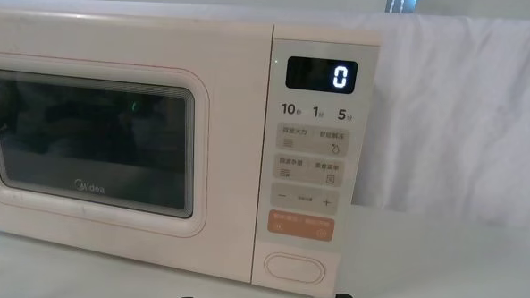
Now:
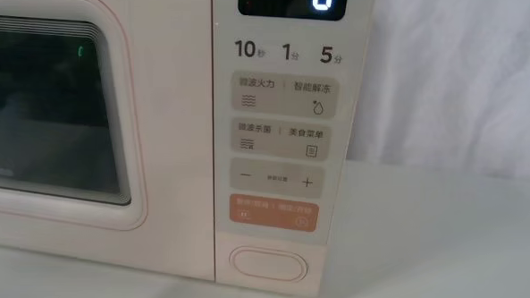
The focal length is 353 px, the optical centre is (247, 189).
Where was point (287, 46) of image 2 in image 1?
[316, 108]
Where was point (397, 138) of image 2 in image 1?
[401, 189]
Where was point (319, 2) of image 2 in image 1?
[337, 82]
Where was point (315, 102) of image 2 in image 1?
[333, 145]
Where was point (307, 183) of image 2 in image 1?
[327, 202]
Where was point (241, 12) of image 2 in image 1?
[287, 86]
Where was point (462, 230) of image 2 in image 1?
[455, 263]
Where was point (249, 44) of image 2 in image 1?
[291, 106]
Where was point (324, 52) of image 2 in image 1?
[340, 113]
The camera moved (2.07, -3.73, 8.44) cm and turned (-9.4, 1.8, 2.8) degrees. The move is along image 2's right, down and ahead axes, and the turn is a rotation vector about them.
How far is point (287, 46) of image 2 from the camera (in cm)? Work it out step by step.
Match in image 1: (316, 108)
Lens distortion: small
Corrected for the turn = (316, 108) rotated by (9.4, -1.8, -2.8) degrees = (302, 41)
Shift in x = 302 - 287 = 15 px
Pixels from centre = 302 - 247 = 55 px
Depth = (focal length × move right - pixels from centre × move ahead) / shift = (353 × 2.07 - 55 × 8.44) / 15 = (730.71 - 464.2) / 15 = 266.51 / 15 = 17.8 cm
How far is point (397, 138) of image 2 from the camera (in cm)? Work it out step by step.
Match in image 1: (401, 189)
Lens distortion: small
Corrected for the turn = (401, 189) rotated by (9.4, -1.8, -2.8) degrees = (389, 124)
Shift in y = 124 - 138 = -14 px
Pixels from centre = 124 - 189 = -65 px
Depth = (focal length × move down - pixels from centre × move ahead) / shift = (353 × (-3.73) - (-65) × 8.44) / (-14) = (-1316.69 - (-548.6)) / (-14) = -768.09 / (-14) = 54.9 cm
